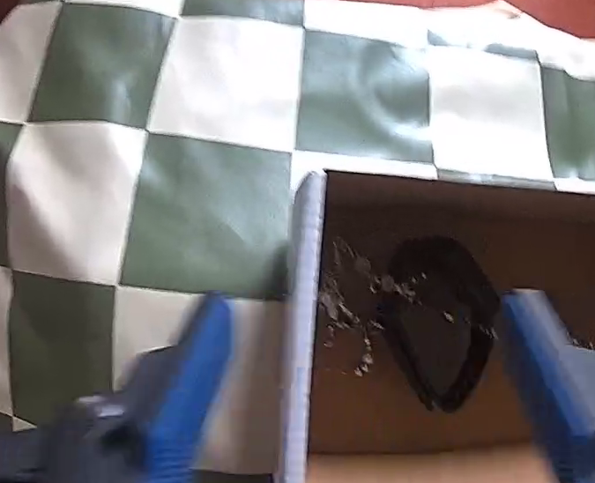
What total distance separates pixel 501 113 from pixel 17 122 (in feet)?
0.907

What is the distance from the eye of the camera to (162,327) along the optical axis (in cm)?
23.2

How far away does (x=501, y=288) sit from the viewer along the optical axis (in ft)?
0.804

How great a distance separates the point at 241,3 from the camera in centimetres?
29.6

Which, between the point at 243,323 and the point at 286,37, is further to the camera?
the point at 286,37

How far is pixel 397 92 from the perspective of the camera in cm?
29.0

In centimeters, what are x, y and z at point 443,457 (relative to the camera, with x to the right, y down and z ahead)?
(6.4, 10.2, 23.0)

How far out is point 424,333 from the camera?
0.785 ft

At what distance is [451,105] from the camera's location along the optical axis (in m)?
0.291

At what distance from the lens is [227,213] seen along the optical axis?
25.0 cm

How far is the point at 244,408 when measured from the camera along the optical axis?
0.763ft

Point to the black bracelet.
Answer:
(441, 331)

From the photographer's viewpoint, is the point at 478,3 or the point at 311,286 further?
the point at 478,3

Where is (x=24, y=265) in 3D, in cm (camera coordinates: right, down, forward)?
(-13.8, 1.7, 24.9)

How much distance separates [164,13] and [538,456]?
0.308m

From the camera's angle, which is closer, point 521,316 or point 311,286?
point 521,316

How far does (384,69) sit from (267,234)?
0.122 meters

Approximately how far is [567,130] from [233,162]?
20.1 centimetres
